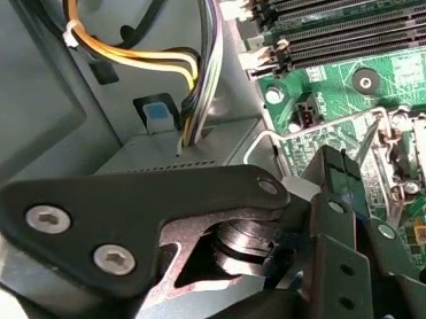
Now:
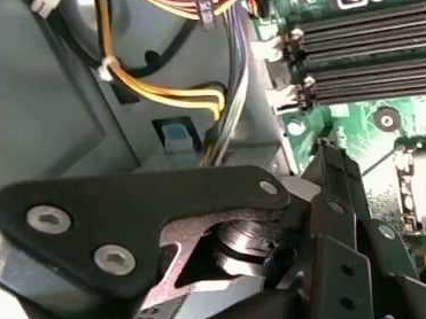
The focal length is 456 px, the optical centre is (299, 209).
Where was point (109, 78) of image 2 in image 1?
[74, 43]
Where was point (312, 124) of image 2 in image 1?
[291, 92]
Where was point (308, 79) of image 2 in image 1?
[281, 41]
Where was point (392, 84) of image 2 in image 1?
[367, 40]
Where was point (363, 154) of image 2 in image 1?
[344, 120]
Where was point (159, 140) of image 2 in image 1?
[140, 120]
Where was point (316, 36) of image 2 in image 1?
out of view
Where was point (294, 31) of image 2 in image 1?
out of view
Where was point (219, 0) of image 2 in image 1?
out of view
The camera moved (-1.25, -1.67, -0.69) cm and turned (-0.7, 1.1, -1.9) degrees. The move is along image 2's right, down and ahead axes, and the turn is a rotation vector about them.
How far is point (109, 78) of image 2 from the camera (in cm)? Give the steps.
In image 1: (74, 43)
Lens distortion: small
Without the rotation = (74, 43) rotated by (0.7, -1.1, 1.9) degrees = (68, 27)
Shift in y = 27 − 78 = -51 px
Pixels from centre = 27 − 209 = -182 px
Depth = (focal length × move down − pixels from centre × move ahead) ÷ shift = (456 × (-1.67) − (-182) × (-0.69)) ÷ (-51) = (-761.52 − 125.58) ÷ (-51) = -887.1 ÷ (-51) = 17.4 cm
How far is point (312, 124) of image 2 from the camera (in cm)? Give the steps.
In image 1: (291, 92)
Lens distortion: small
Without the rotation = (291, 92) rotated by (0.7, -1.1, 1.9) degrees = (286, 86)
Shift in y = 86 − 124 = -38 px
Pixels from centre = 86 − 209 = -123 px
Depth = (focal length × move down − pixels from centre × move ahead) ÷ shift = (456 × (-1.67) − (-123) × (-0.69)) ÷ (-38) = (-761.52 − 84.87) ÷ (-38) = -846.39 ÷ (-38) = 22.3 cm
